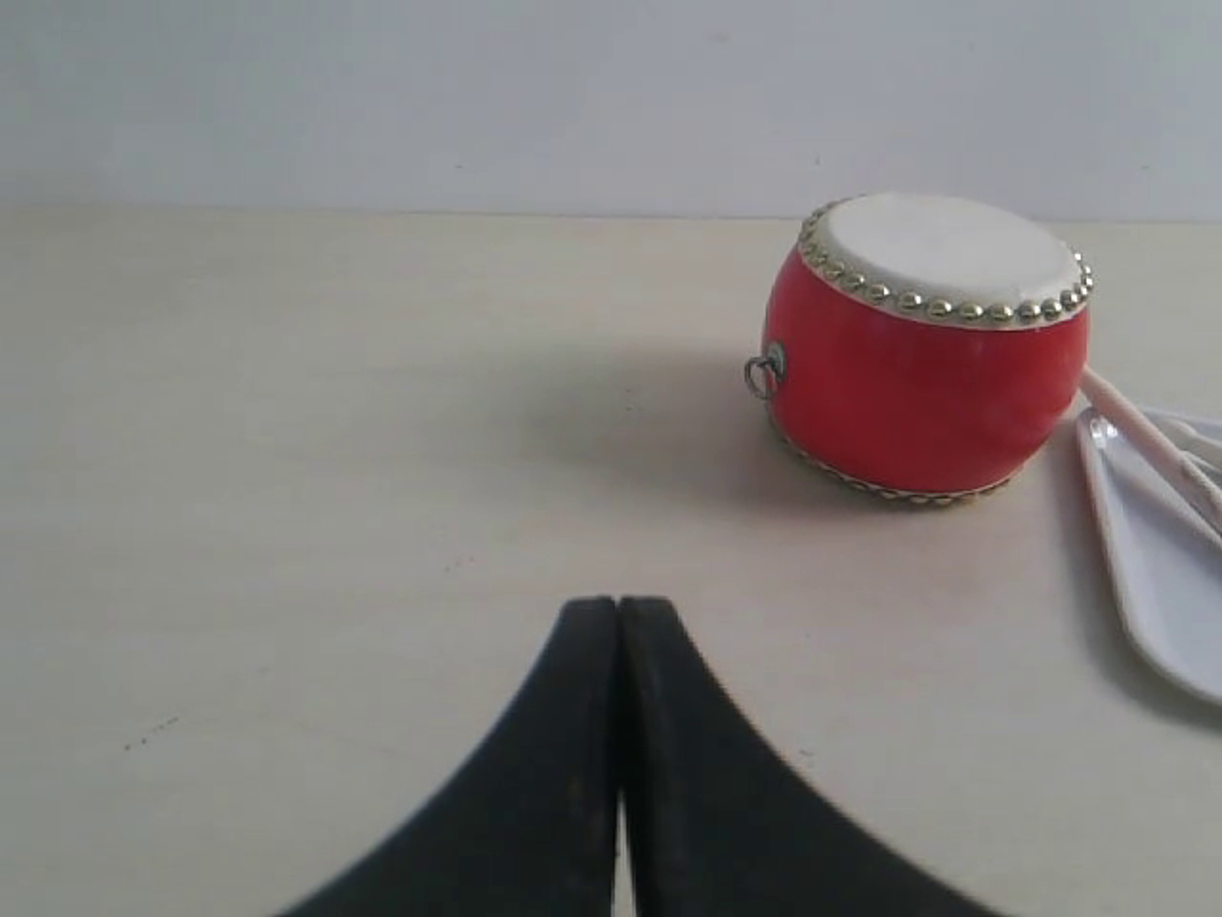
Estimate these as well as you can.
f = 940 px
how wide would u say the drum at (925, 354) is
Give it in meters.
0.135 m
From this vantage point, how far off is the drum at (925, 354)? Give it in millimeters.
375 mm
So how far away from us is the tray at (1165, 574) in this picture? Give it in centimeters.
39.5 cm
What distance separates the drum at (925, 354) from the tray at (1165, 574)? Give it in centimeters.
14.1 cm
